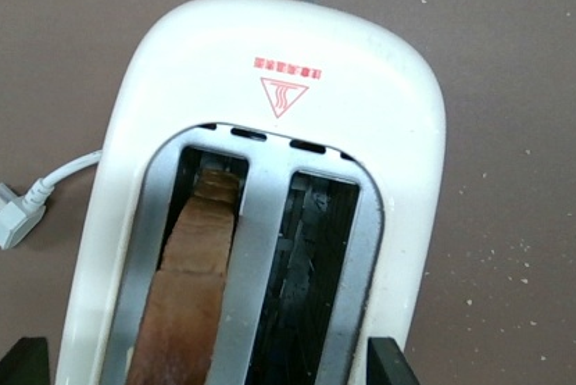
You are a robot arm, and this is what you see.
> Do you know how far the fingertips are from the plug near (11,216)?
Approximately 219mm.
